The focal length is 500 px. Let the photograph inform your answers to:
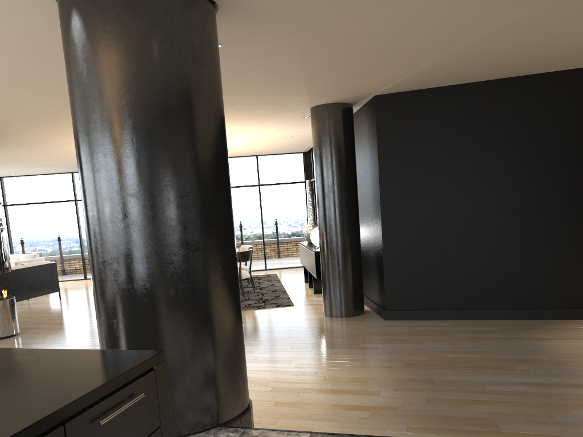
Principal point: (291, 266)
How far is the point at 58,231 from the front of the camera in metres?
12.8

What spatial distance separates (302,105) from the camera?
6.28 meters

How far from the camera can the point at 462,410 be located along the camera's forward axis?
3.52 m

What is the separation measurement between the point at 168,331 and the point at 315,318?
3946 millimetres

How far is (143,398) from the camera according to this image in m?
1.53

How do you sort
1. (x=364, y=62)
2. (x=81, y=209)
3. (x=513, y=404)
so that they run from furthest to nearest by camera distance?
(x=81, y=209) → (x=364, y=62) → (x=513, y=404)

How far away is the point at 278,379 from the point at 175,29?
9.49 ft

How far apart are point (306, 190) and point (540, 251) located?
693 cm

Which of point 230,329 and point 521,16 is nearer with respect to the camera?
point 230,329

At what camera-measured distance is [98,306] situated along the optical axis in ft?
9.40

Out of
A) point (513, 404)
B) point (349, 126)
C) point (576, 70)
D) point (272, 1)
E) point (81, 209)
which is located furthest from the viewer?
point (81, 209)

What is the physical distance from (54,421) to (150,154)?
1.83 meters

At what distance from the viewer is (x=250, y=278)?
29.0 ft

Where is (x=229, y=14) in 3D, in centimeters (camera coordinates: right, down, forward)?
(-39, -160, 318)

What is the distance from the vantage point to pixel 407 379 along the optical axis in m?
4.19

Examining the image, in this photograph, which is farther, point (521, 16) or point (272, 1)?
point (521, 16)

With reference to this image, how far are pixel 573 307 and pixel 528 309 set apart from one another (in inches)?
18.0

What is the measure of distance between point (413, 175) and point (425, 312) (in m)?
1.66

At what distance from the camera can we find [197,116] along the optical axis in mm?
2857

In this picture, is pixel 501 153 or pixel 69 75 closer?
pixel 69 75

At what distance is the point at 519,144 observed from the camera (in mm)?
5596

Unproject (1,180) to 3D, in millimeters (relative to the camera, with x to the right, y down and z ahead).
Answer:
(-7197, -2153, 12494)

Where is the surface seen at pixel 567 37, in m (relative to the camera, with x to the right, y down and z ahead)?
(2.31, -1.92, 4.21)
